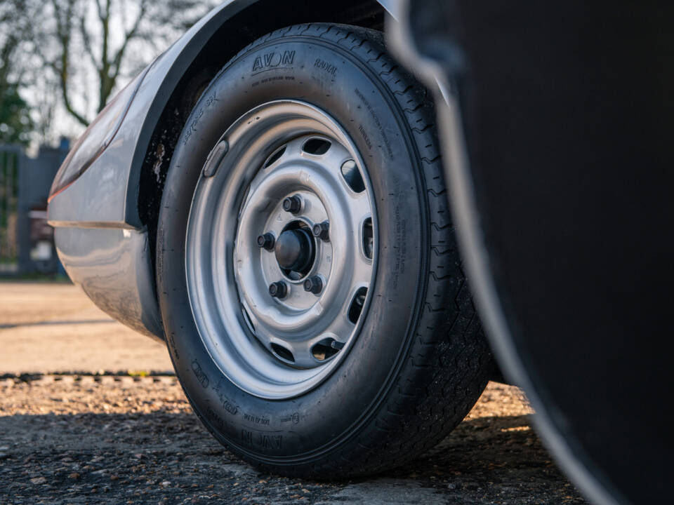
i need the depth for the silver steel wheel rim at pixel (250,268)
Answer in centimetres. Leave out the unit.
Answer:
162.5
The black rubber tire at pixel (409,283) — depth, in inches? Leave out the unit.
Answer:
51.1
